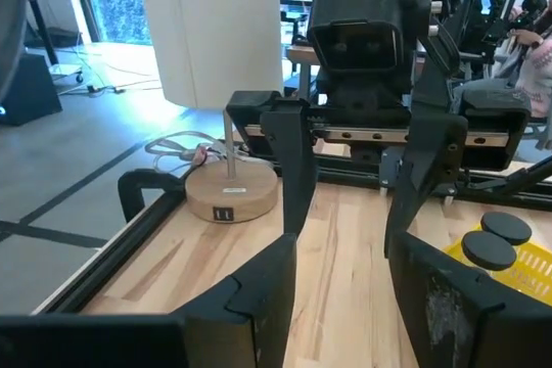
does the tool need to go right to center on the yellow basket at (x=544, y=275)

Yes.

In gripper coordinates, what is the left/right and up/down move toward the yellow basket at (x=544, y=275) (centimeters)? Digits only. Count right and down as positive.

[24.7, 16.4]

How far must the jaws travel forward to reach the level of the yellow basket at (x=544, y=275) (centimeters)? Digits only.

21.8

